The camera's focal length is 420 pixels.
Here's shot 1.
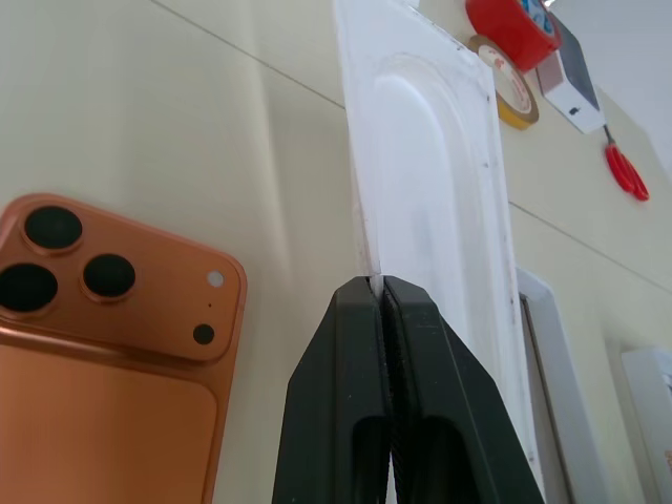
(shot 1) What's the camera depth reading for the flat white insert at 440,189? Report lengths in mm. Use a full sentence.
The z-distance from the camera to the flat white insert at 440,189 is 159 mm.
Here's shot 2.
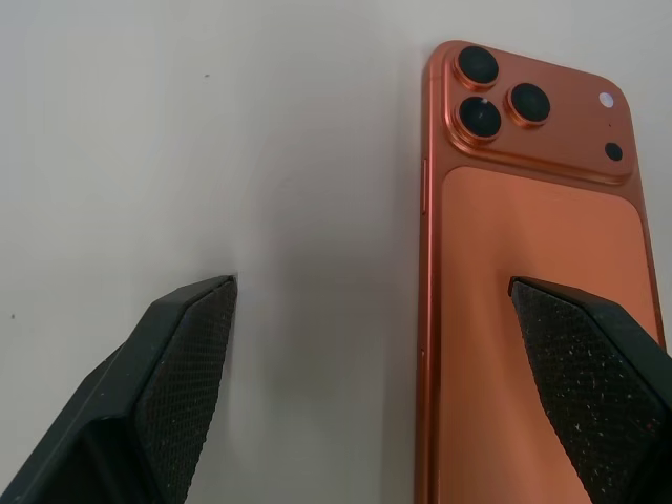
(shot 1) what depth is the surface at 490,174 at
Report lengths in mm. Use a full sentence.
The surface at 490,174 is at a depth of 169 mm.
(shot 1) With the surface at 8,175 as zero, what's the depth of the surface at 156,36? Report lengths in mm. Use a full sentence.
The depth of the surface at 156,36 minus the depth of the surface at 8,175 comes out to 57 mm.
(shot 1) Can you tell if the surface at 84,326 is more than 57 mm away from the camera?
yes
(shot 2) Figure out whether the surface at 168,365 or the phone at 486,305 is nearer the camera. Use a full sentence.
Of the phone at 486,305 and the surface at 168,365, the shallower in depth is the surface at 168,365.
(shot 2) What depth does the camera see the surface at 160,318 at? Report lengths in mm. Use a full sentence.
In camera coordinates, the surface at 160,318 has a depth of 70 mm.
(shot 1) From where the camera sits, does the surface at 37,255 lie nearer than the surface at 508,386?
yes
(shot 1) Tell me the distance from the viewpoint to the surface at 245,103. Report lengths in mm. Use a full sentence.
The estimated depth of the surface at 245,103 from the camera is 214 mm.
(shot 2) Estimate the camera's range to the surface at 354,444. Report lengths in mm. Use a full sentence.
Measured from the camera, the surface at 354,444 is 99 mm away.
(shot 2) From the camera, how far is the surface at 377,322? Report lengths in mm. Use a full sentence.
The surface at 377,322 has a depth from the camera of 103 mm.
